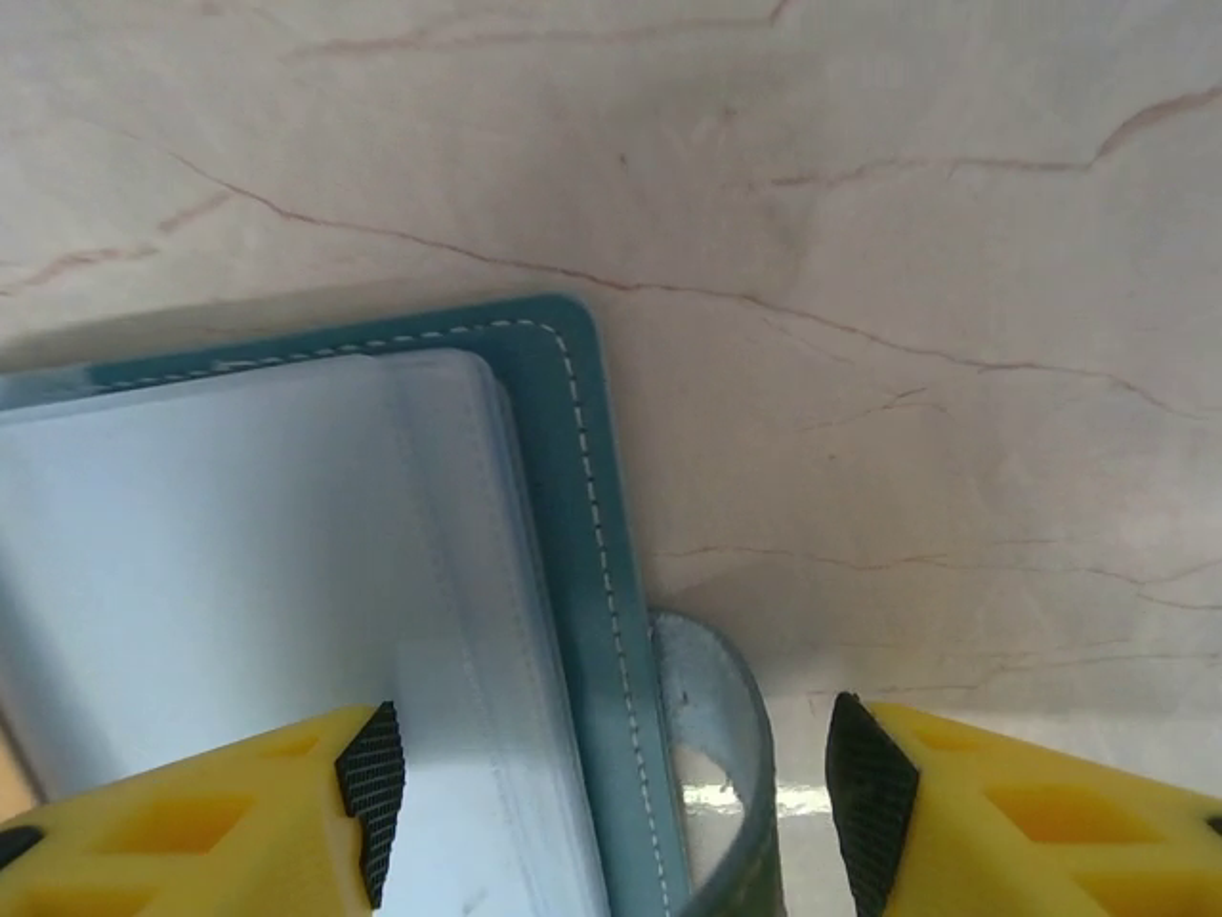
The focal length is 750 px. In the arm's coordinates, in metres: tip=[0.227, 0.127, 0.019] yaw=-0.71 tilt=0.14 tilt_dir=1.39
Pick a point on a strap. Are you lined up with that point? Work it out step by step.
Strap: pixel (711, 692)
Spot straight below the gripper: (617, 702)
Gap right in the image ≈ 0.012 m
Gap up in the image ≈ 0.003 m
Image right, in the arm's axes = (cos(yaw), sin(yaw)) = (cos(-0.71), sin(-0.71)) = (0.758, -0.652)
Image up, in the arm's axes = (-sin(yaw), cos(yaw)) = (0.652, 0.758)
Move = gap right × image right + gap up × image up = 0.012 × (0.758, -0.652) + 0.003 × (0.652, 0.758) = (0.011, -0.006) m
New position = tip + move = (0.227, 0.127) + (0.011, -0.006) = (0.238, 0.121) m
Distance to move = √(0.011² + (-0.006)²) = 0.013 m
Lined up (within 0.02 m)? 0.013 < 0.02, so yes
